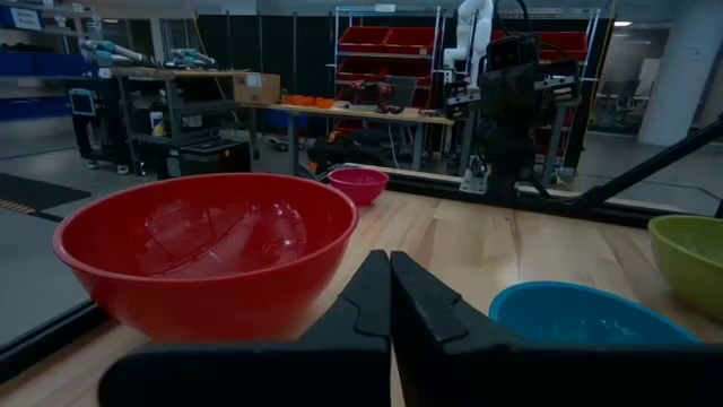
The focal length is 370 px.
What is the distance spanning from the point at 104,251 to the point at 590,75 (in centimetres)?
430.2

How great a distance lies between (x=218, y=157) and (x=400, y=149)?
5.801 feet

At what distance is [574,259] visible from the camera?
53.4 cm

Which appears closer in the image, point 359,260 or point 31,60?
point 359,260

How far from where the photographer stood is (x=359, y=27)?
13.268 feet

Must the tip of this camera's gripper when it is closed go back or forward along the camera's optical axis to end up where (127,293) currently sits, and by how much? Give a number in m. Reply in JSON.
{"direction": "forward", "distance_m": 0.130}

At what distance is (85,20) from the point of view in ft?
15.211

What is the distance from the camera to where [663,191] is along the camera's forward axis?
341.1 cm

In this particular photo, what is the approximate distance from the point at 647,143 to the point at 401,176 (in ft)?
16.509

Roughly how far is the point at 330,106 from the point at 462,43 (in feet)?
3.883

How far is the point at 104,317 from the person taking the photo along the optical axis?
14.37 inches

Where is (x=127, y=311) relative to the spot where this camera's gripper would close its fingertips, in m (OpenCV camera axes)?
(-0.178, 0.055, 0.148)

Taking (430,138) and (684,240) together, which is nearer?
(684,240)

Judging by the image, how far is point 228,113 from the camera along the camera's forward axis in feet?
13.589

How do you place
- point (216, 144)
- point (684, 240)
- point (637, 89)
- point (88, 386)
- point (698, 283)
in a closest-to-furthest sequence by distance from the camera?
point (88, 386) < point (698, 283) < point (684, 240) < point (216, 144) < point (637, 89)

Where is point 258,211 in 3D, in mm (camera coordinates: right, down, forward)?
(-130, 6, 448)

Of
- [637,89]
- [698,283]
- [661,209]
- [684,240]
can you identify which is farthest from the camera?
[637,89]

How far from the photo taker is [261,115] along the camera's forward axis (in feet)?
14.172

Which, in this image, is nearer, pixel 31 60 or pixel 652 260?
pixel 652 260

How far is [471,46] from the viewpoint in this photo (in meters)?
2.484

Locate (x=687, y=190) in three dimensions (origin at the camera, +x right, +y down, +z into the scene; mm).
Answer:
(3078, -158, 3443)

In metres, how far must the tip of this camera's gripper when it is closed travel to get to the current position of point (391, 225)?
0.516

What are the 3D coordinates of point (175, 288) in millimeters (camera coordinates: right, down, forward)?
(-123, 53, 237)

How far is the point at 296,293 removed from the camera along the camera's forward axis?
28.8cm

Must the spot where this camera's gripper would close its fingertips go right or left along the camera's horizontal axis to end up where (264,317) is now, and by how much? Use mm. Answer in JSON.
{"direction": "left", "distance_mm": 87}

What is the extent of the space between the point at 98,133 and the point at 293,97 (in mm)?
1971

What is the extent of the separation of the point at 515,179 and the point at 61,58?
5311 mm
